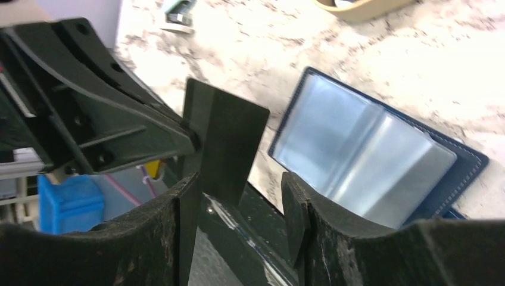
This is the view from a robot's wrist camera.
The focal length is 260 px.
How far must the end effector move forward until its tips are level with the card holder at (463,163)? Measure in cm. 1.7 centimetres
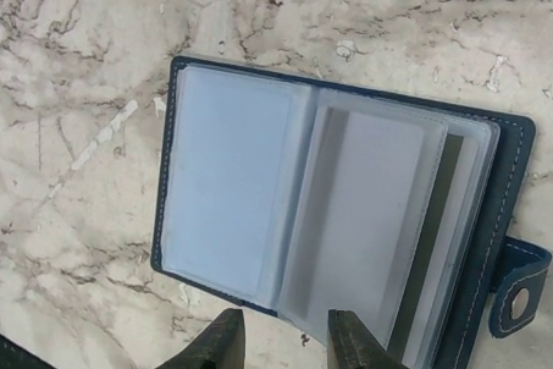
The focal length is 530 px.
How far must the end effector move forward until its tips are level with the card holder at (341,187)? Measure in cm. 6.7 centimetres
